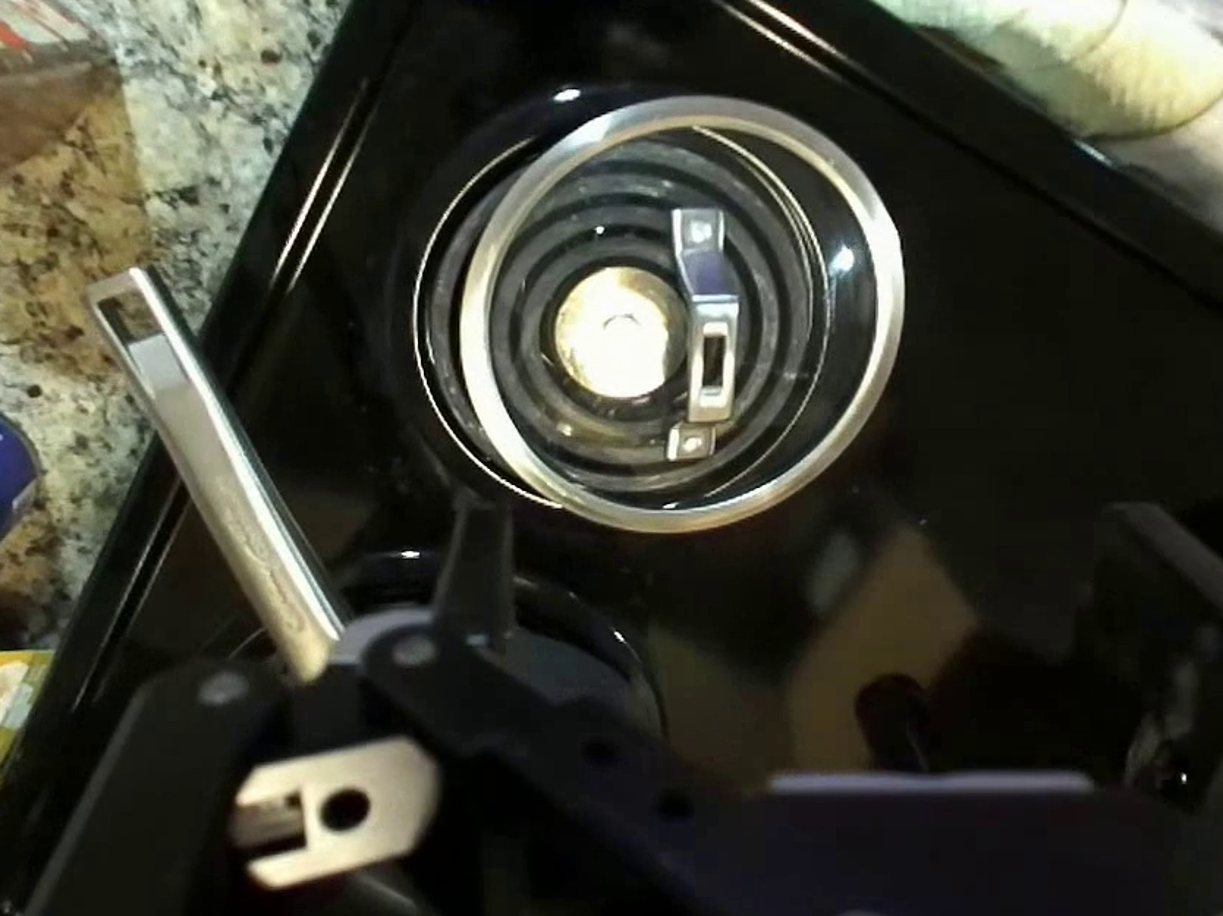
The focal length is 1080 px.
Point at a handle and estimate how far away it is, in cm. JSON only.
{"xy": [266, 547], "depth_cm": 32.9}
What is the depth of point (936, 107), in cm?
40.5
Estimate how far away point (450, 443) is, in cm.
44.4
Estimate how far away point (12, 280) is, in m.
0.46
